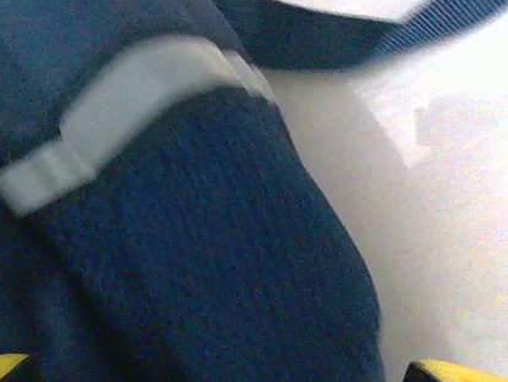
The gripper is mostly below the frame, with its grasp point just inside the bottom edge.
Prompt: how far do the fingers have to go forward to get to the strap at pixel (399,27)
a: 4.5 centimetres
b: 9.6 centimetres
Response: b

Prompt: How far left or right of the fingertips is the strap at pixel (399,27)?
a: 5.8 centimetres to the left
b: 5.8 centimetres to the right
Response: b

